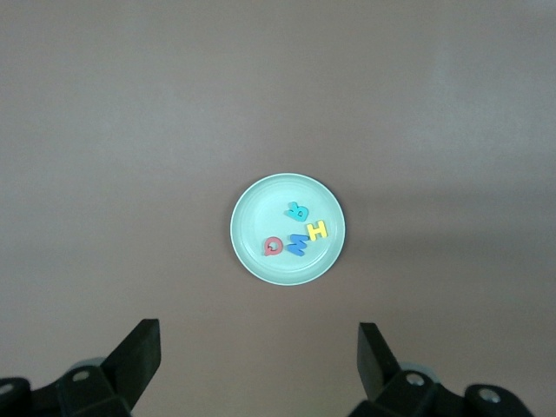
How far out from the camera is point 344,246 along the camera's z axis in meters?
0.61

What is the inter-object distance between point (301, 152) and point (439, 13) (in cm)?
32.1

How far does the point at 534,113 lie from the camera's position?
1.894 feet

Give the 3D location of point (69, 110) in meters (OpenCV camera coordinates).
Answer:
(-0.368, -0.177, 0.582)

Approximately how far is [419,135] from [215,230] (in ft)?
1.30

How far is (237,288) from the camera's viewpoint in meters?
0.63

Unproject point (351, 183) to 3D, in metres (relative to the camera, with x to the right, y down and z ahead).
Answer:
(0.125, -0.051, 0.598)

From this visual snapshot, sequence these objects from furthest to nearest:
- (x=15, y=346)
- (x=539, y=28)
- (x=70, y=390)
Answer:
(x=15, y=346)
(x=539, y=28)
(x=70, y=390)

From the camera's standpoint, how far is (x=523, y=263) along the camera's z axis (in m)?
0.62

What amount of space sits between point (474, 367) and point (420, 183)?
381mm

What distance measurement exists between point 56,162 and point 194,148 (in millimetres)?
250

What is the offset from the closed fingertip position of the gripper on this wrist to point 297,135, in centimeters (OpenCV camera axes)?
(3.9, -19.6, 42.2)

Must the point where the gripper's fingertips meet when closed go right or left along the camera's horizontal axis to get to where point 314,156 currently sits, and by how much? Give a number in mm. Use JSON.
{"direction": "right", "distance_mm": 69}

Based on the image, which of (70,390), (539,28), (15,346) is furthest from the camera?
(15,346)

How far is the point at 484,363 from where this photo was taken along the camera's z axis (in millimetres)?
649

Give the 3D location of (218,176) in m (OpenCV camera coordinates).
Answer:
(-0.110, -0.063, 0.598)

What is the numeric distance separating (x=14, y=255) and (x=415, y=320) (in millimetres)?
763

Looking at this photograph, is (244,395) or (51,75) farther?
(244,395)

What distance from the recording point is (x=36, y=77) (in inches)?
22.60

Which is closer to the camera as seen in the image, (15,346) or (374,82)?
(374,82)

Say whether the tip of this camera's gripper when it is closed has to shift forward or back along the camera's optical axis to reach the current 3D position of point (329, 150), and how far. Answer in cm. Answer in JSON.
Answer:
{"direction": "forward", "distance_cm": 42.5}

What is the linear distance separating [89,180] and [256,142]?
1.010 ft

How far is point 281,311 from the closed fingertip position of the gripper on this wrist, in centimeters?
48.8

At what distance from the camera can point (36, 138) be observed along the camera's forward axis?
59.0 cm

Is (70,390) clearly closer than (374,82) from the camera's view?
Yes

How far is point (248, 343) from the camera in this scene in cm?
64.6

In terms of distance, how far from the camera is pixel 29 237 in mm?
617
